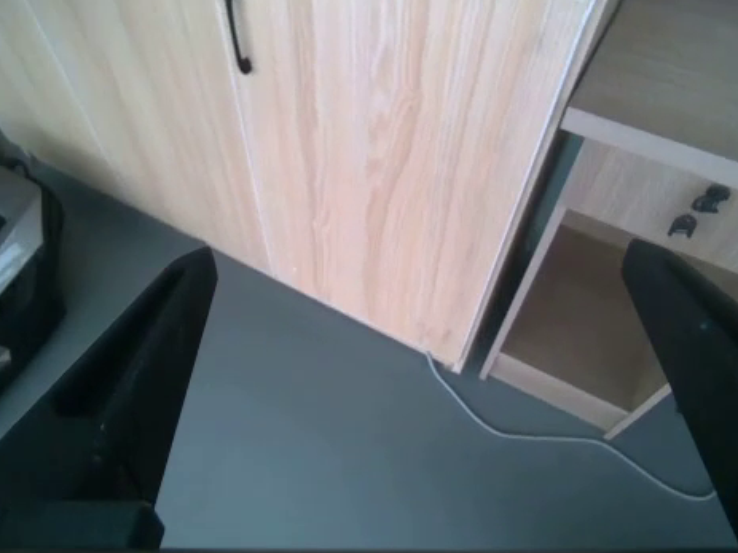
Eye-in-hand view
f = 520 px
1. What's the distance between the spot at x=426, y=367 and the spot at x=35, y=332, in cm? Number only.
77.4
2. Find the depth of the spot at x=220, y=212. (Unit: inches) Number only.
39.2
